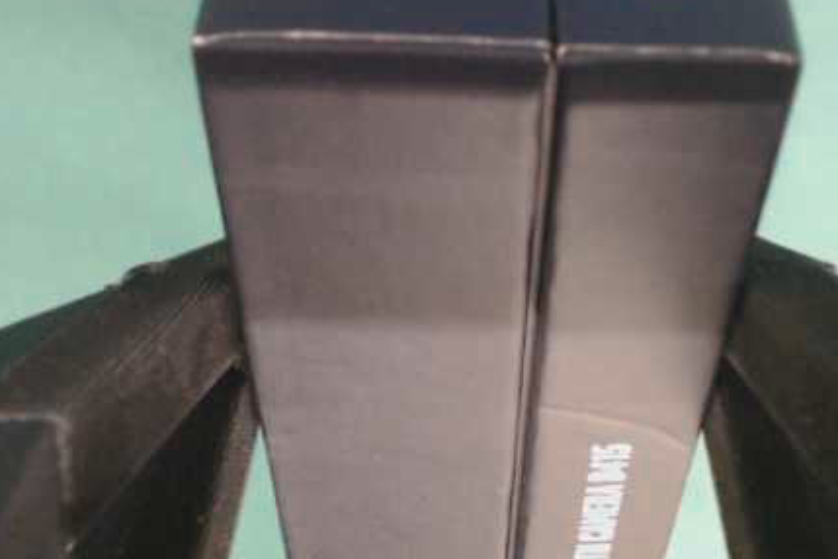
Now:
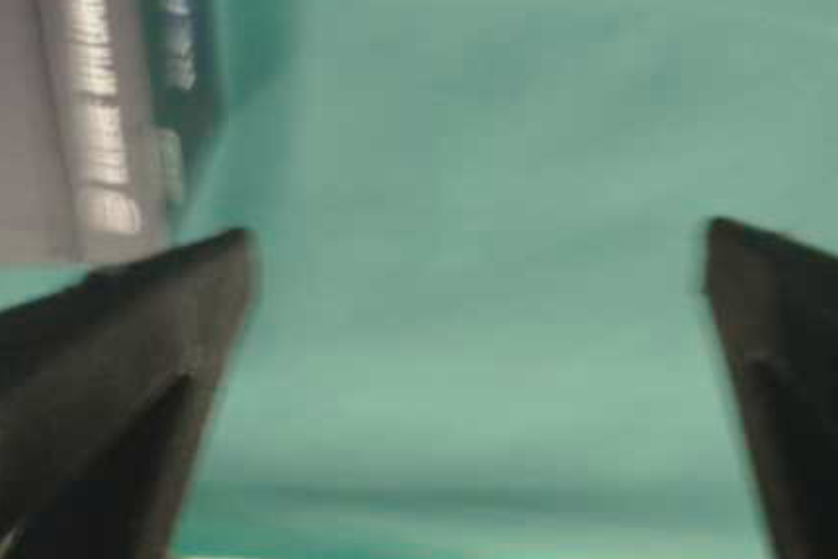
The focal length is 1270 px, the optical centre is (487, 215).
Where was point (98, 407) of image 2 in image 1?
on the gripper
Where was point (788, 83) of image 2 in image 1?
out of view
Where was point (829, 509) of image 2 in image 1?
on the gripper
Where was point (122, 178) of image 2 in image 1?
hidden
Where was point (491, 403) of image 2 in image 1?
out of view
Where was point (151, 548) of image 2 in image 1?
on the gripper
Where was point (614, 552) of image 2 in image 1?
out of view
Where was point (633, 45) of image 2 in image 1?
out of view
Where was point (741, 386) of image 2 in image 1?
on the gripper
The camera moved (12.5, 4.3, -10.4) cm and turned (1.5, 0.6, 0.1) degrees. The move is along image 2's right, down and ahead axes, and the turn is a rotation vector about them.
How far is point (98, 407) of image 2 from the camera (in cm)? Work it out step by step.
In image 1: it moves with the camera, so can't triangulate
Depth by eye ≈ 11.2 cm
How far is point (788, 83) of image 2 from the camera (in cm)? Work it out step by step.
In image 1: out of view, so can't triangulate
Depth by eye ≈ 38.8 cm
